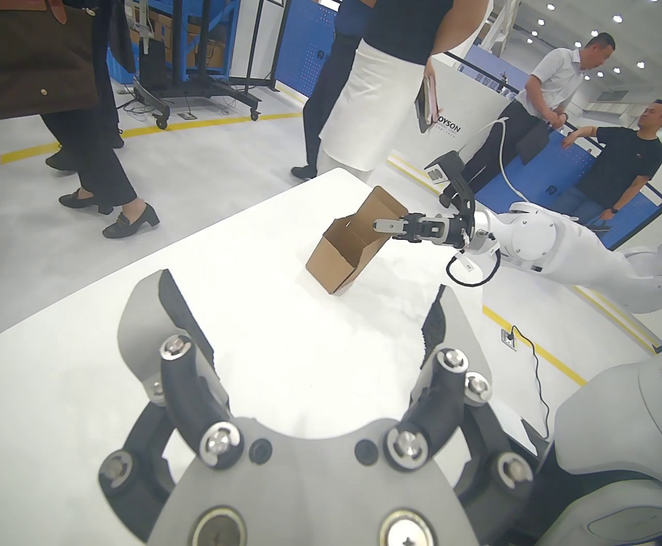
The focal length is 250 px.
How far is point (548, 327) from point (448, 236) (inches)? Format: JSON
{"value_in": 89.3}
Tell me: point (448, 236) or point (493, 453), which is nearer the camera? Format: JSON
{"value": "point (493, 453)"}
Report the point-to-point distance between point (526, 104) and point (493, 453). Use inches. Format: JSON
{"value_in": 108.3}
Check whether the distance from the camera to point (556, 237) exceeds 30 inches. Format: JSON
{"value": false}
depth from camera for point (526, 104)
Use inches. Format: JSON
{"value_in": 70.9}
